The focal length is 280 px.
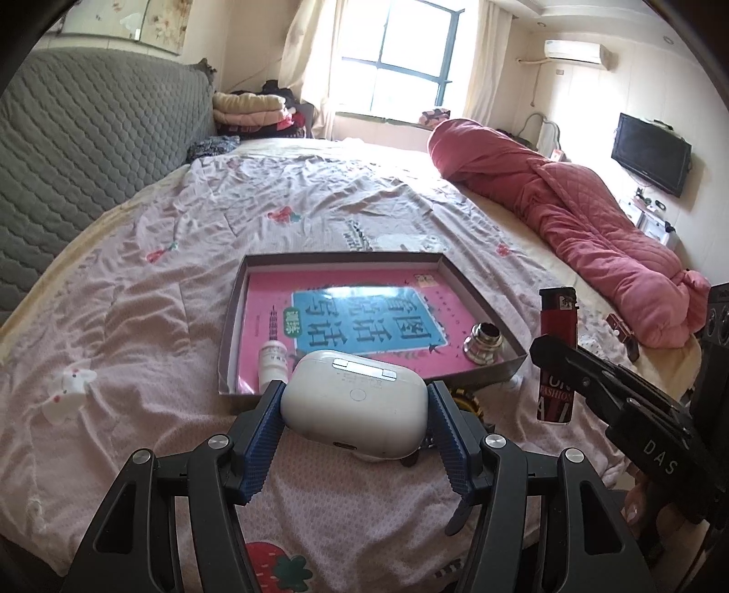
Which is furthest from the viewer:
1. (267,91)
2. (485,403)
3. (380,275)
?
(267,91)

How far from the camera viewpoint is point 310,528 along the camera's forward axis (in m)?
0.153

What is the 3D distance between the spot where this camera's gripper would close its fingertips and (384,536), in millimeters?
128

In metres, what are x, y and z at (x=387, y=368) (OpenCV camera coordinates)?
(0.012, 0.023, 0.117)

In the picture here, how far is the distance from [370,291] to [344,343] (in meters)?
0.104

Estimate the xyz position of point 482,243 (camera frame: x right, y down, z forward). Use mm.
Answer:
(276, -155, 577)

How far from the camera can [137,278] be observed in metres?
0.316

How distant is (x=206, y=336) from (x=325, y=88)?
2.727m

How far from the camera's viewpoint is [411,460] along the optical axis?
8.20 inches

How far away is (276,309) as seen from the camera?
0.324 meters

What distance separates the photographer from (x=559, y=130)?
196.4 centimetres

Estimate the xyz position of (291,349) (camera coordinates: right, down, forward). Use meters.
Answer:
(-0.069, 0.037, 0.278)

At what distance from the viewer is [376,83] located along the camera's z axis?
262.2 centimetres

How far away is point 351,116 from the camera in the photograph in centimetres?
235.7

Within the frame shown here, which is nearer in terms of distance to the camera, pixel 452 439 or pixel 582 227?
pixel 452 439

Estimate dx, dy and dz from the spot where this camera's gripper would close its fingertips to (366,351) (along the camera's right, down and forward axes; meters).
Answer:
(0.007, 0.005, 0.158)

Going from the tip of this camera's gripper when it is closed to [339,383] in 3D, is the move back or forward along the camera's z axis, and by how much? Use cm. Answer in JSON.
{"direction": "back", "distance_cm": 2.4}

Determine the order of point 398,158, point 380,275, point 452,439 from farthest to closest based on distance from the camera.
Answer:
1. point 398,158
2. point 380,275
3. point 452,439

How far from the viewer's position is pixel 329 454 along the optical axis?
20.3cm

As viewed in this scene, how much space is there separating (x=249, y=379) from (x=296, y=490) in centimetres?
10.9

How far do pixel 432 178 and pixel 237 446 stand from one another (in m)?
1.115

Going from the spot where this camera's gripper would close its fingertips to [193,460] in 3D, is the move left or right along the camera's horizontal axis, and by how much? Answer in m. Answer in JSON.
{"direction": "left", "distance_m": 0.048}

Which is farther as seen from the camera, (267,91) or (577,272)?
(267,91)

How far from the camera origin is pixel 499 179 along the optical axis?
90.9 cm

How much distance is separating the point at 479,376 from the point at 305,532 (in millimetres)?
206

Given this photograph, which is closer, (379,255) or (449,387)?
(449,387)

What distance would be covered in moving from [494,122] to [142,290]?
143.74 inches
